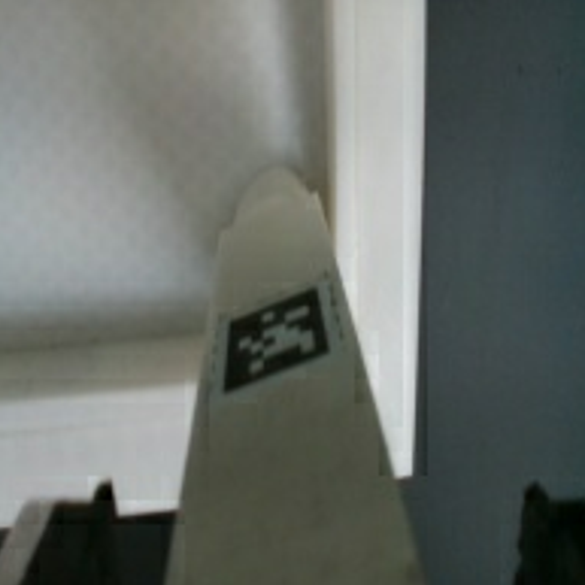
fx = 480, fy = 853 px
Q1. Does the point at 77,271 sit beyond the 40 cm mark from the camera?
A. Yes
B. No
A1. B.

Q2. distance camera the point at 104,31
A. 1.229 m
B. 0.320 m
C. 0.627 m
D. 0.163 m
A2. D.

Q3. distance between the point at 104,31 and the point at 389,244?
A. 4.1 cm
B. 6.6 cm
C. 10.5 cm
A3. C.

